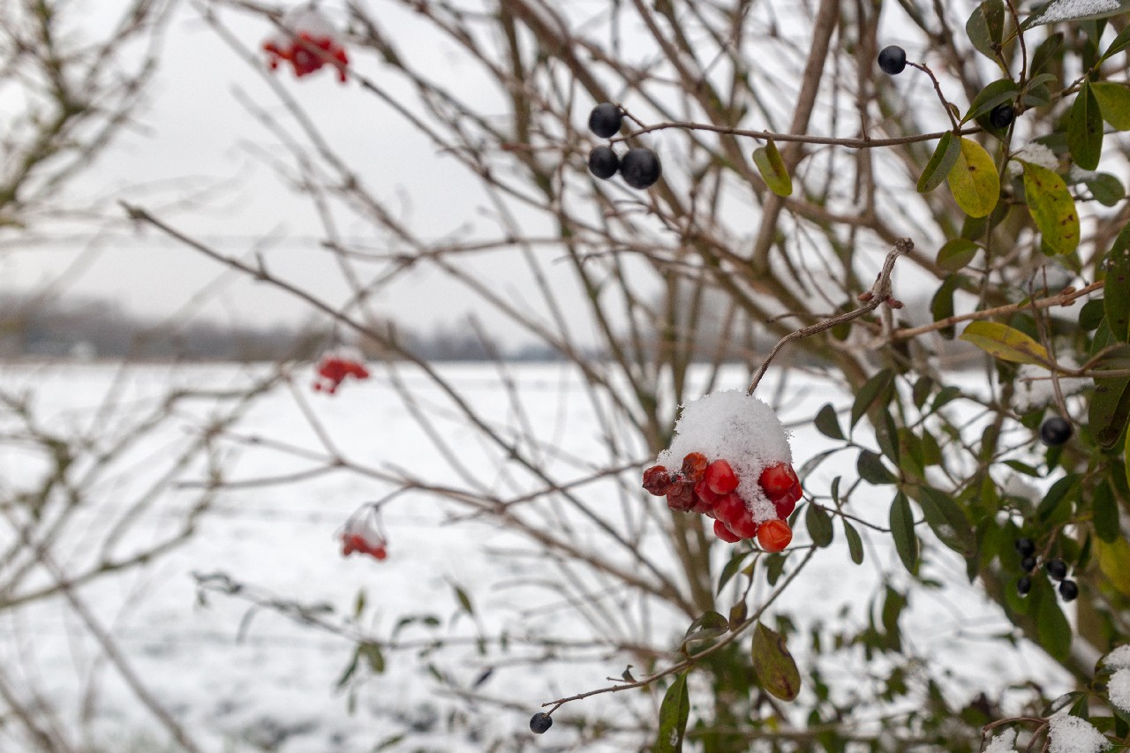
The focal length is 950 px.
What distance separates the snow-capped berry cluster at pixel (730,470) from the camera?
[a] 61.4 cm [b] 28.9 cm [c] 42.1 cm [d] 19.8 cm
[d] 19.8 cm
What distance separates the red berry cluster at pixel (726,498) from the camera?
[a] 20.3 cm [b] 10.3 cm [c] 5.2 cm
[a] 20.3 cm
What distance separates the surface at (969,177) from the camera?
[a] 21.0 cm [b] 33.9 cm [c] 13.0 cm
[a] 21.0 cm
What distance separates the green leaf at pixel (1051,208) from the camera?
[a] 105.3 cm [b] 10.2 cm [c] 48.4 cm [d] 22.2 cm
[d] 22.2 cm
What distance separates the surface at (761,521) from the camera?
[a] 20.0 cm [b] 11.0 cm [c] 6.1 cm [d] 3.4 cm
[a] 20.0 cm
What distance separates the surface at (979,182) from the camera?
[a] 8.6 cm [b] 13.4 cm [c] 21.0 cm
[c] 21.0 cm
